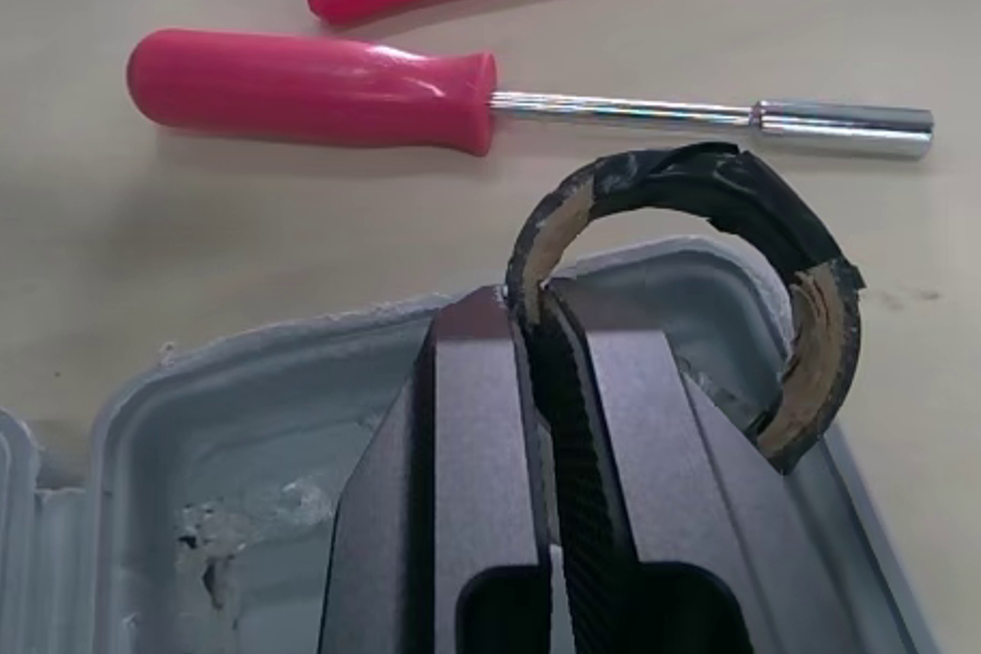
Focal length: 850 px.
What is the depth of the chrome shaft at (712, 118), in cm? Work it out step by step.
Real size: about 9.5 cm
Edge pixels: (491, 102), (933, 135)
Apparent size = sqrt((933 - 491)^2 + (135 - 102)^2) = 443 px
Distance = focal length * real size / apparent size = 850 * 9.5 / 443 = 18.2 cm
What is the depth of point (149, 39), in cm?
20.2
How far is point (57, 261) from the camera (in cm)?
20.8
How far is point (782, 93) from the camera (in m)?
0.197
